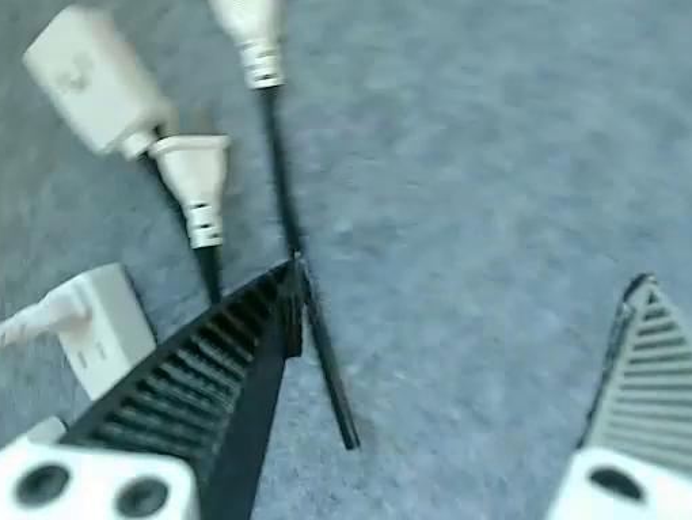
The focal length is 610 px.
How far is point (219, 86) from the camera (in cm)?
21.5
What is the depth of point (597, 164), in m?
0.172
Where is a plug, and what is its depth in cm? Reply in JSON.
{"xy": [106, 95], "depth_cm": 21.9}
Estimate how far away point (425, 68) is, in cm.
18.7
